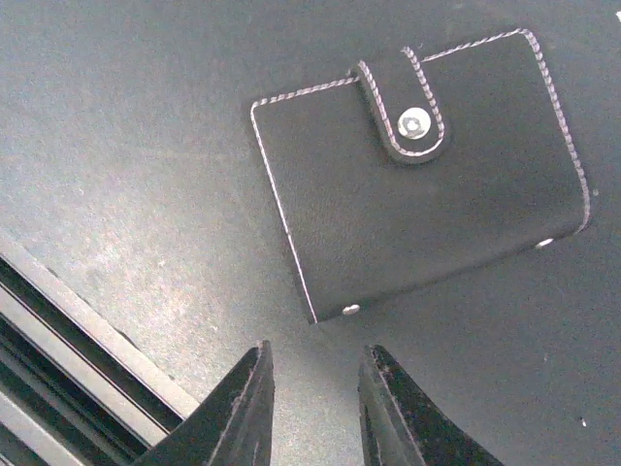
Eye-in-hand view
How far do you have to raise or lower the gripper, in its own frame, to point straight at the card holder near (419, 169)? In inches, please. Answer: up: 1.4 in
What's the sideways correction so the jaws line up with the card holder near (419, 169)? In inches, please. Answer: right: 1.4 in
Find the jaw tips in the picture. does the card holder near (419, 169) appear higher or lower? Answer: higher
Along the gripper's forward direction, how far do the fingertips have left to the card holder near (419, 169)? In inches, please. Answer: roughly 2.1 in
